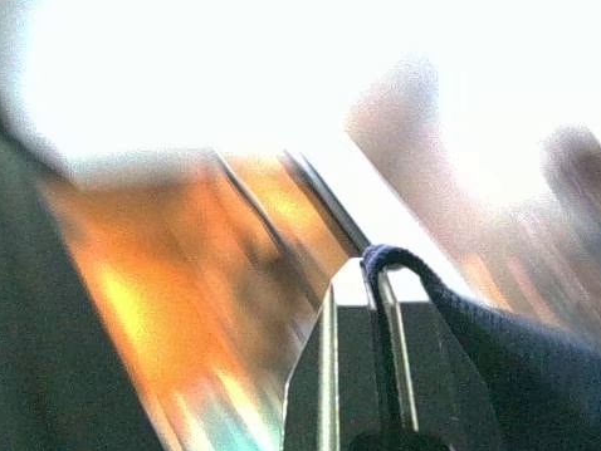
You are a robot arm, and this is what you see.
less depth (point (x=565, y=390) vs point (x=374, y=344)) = point (x=374, y=344)
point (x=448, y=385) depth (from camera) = 6 centimeters
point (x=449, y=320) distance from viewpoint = 9 centimeters
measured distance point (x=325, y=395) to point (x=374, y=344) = 1 centimeter
